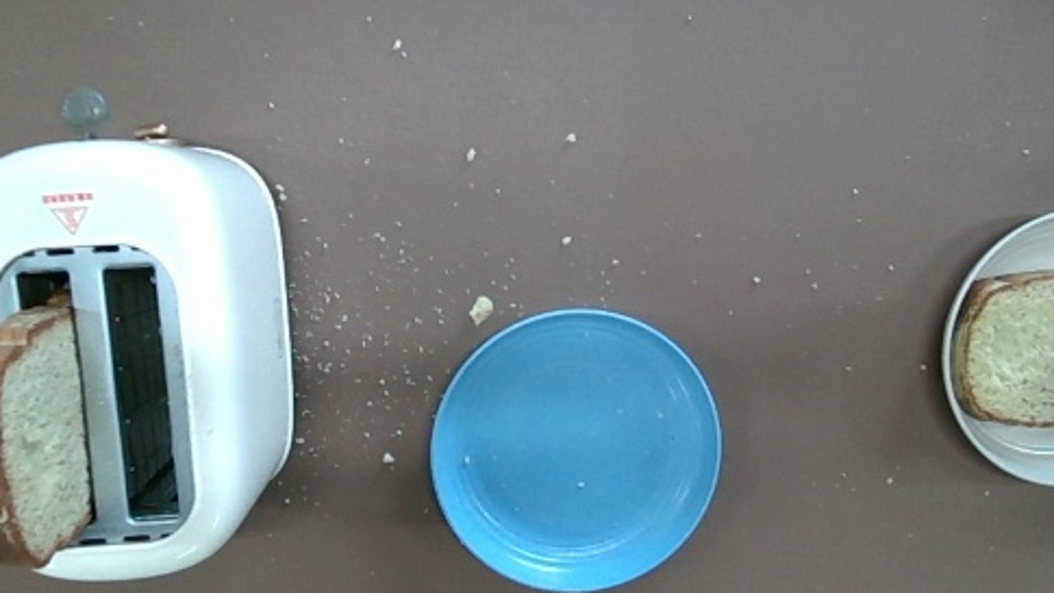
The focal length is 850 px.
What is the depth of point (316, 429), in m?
0.583
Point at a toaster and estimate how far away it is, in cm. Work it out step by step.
Position in the image: (157, 229)
Opposite edges: (82, 139), (119, 578)
Size in pixels = √((119 − 82)² + (578 − 139)²) = 441 px
True size ≈ 21.7 cm
Depth = focal length × true size / size in pixels = 850 × 21.7 / 441 = 41.8 cm
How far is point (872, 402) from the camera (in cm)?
60.3
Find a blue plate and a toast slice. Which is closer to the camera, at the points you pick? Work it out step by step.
Blue plate: at (576, 424), depth ≈ 58.6 cm
Toast slice: at (22, 429), depth ≈ 35.7 cm
Depths: 35.7 < 58.6
Closer: toast slice
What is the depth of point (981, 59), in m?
0.577
